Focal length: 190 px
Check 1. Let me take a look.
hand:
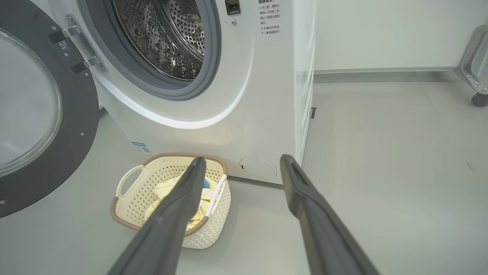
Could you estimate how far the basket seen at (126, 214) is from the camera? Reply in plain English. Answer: Along the camera's viewing axis, the basket seen at (126, 214) is 47 cm out.
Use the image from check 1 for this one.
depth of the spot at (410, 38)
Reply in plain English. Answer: Along the camera's viewing axis, the spot at (410, 38) is 69 cm out.
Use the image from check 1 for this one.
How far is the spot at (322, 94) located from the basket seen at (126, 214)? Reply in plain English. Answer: The Euclidean distance from the spot at (322, 94) to the basket seen at (126, 214) measures 86 cm.
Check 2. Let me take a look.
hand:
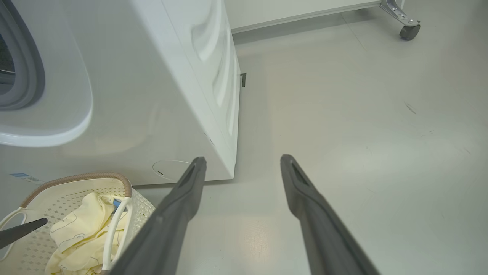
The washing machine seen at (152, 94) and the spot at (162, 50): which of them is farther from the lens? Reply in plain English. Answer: As for the washing machine seen at (152, 94) and the spot at (162, 50), the farther away is the washing machine seen at (152, 94).
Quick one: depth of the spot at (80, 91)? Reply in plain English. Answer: The distance between the lens and the spot at (80, 91) is 24 cm.
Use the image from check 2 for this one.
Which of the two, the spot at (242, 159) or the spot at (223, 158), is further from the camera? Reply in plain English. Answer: Out of the spot at (242, 159) and the spot at (223, 158), the one further from the camera is the spot at (242, 159).
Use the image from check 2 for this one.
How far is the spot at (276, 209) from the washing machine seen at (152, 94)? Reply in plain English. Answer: The 3D distance between the spot at (276, 209) and the washing machine seen at (152, 94) comes to 31 cm.
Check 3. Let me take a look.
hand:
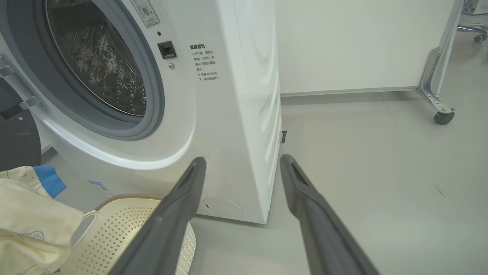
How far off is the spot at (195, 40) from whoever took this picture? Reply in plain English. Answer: In this image, the depth of the spot at (195, 40) is roughly 22 cm.
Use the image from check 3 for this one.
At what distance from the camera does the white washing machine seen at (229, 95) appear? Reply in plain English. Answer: The camera sees the white washing machine seen at (229, 95) at a depth of 26 cm.
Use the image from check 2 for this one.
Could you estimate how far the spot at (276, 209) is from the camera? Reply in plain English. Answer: The spot at (276, 209) has a depth from the camera of 39 cm.
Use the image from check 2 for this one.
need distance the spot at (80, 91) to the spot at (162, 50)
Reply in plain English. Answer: As the crow flies, the spot at (80, 91) to the spot at (162, 50) is 14 cm.
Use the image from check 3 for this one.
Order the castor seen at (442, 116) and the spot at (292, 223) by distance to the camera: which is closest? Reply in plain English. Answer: Of the two, the castor seen at (442, 116) and the spot at (292, 223), the one nearest the camera is the spot at (292, 223).
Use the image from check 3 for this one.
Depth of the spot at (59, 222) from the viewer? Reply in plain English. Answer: The spot at (59, 222) appears at a camera distance of 26 cm.
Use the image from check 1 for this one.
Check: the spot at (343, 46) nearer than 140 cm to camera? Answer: yes
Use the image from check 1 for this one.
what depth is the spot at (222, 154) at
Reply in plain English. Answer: The spot at (222, 154) appears at a camera distance of 52 cm.
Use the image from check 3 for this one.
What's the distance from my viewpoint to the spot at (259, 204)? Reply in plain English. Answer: The estimated depth of the spot at (259, 204) from the camera is 42 cm.
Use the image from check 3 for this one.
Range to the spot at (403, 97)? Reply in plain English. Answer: The spot at (403, 97) appears at a camera distance of 82 cm.
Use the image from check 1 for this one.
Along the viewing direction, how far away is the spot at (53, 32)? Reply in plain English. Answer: The spot at (53, 32) has a depth from the camera of 38 cm.
